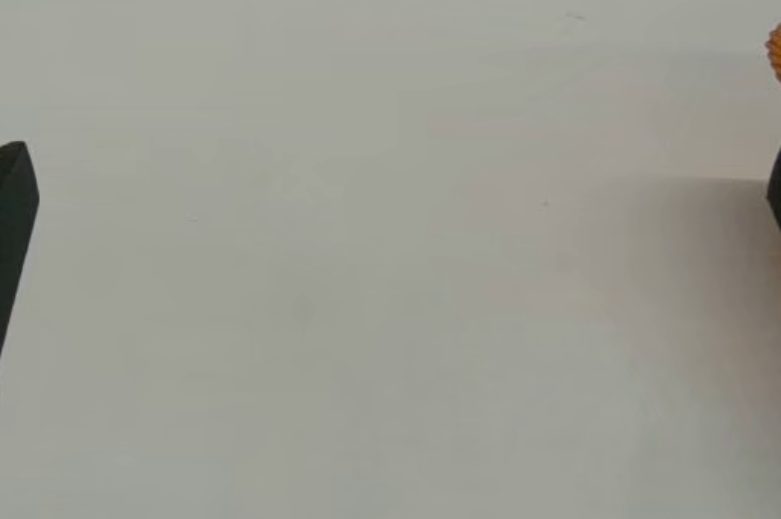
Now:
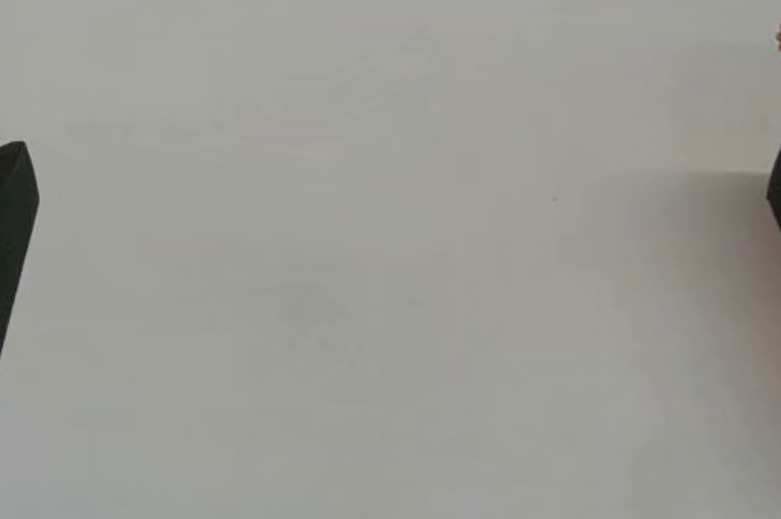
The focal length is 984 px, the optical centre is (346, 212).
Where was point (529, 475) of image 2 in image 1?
[521, 477]
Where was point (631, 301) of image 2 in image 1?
[622, 305]
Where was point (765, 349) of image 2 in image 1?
[754, 353]
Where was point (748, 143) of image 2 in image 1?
[740, 150]
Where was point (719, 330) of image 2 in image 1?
[709, 334]
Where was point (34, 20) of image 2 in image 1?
[30, 25]
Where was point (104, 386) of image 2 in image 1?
[99, 388]
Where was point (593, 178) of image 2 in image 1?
[585, 184]
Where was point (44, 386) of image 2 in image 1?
[40, 388]
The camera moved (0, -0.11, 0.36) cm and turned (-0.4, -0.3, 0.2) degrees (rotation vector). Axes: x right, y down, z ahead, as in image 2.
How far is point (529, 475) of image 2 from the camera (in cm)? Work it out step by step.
In image 1: (521, 477)
Lens distortion: small
With the camera's turn undone = (521, 477) rotated by (0.4, 0.3, -0.2) degrees = (527, 469)
Disparity in y = 469 - 475 = -6 px, too small to triangulate
Depth ≈ 34.3 cm
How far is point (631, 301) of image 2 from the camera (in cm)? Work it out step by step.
In image 1: (622, 305)
Lens distortion: small
With the camera's turn undone = (622, 305) rotated by (0.4, 0.3, -0.2) degrees = (628, 297)
Disparity in y = 297 - 301 = -4 px, too small to triangulate
Depth ≈ 41.2 cm
